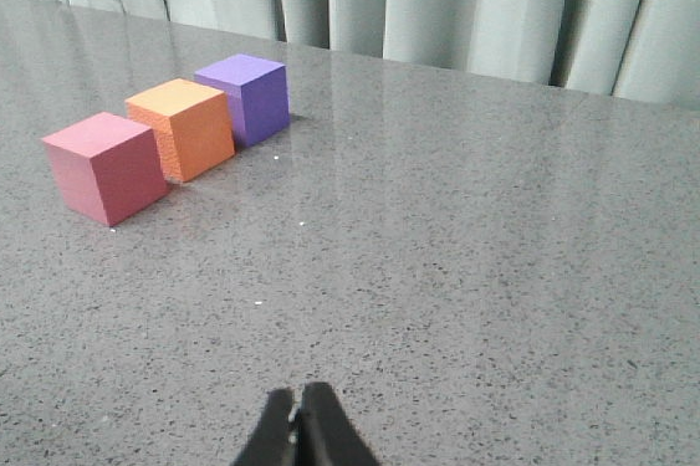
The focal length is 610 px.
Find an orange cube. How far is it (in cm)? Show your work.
Position in the image: (187, 114)
Endpoints: (164, 83), (212, 166)
Apparent span = √((212 − 164)² + (166 − 83)²) = 96 px
True span ≈ 8.2 cm
Depth = focal length × true span ÷ apparent span = 610 × 8.2 ÷ 96 = 52.1 cm
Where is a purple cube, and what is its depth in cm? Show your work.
Position in the image: (254, 81)
Endpoints: (232, 56), (270, 134)
Apparent span = √((270 − 232)² + (134 − 56)²) = 87 px
True span ≈ 8.1 cm
Depth = focal length × true span ÷ apparent span = 610 × 8.1 ÷ 87 = 56.8 cm
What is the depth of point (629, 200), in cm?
45.5
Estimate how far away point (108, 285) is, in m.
0.412
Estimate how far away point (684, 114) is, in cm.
55.9
